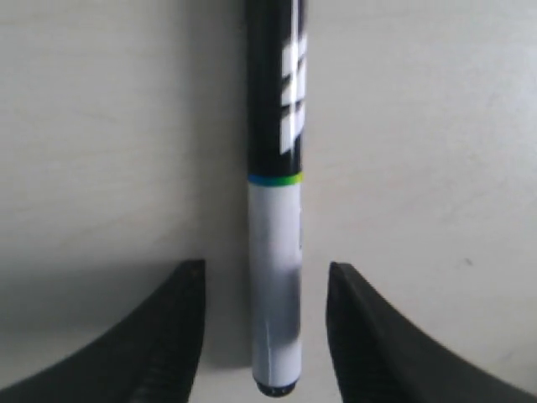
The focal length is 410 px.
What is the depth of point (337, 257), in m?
0.132
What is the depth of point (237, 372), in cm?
13.9
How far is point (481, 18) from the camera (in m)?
0.116
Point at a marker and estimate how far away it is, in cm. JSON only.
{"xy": [276, 253], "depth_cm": 11.0}
